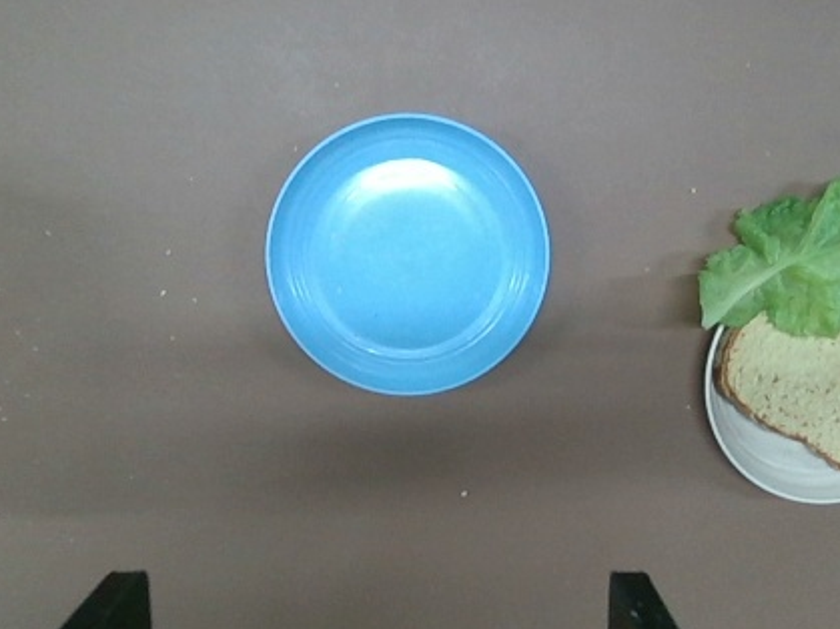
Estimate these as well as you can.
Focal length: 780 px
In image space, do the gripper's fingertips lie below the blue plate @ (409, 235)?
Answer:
yes
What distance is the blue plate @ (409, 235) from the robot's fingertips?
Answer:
410 mm
